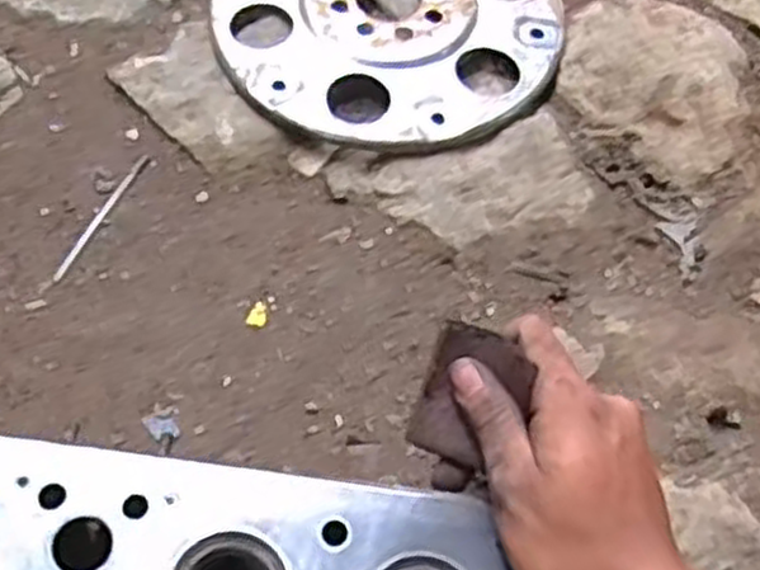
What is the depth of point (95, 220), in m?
0.659
